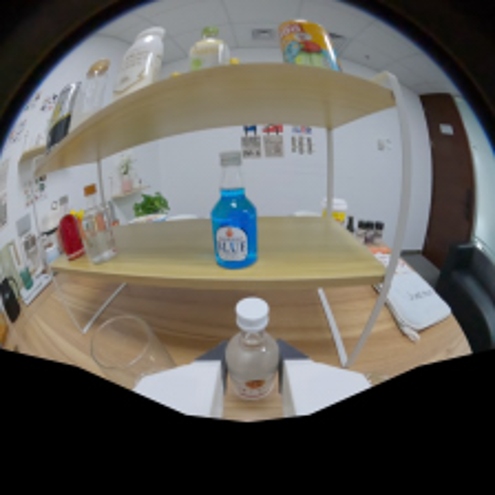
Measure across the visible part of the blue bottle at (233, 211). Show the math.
Actual span ≈ 9.6 cm
Edges: (230, 153), (236, 268)
Span in pixels = √((236 − 230)² + (268 − 153)²) = 115 px
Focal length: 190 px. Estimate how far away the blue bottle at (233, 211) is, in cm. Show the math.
Depth = focal length × actual span ÷ span in pixels = 190 × 9.6 ÷ 115 = 15.9 cm
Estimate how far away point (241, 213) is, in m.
0.151
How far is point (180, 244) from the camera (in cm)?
23.0
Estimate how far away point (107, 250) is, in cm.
18.9
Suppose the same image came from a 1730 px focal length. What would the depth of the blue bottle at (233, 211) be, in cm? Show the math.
Depth = focal length × actual span ÷ span in pixels = 1730 × 9.6 ÷ 115 = 144.4 cm
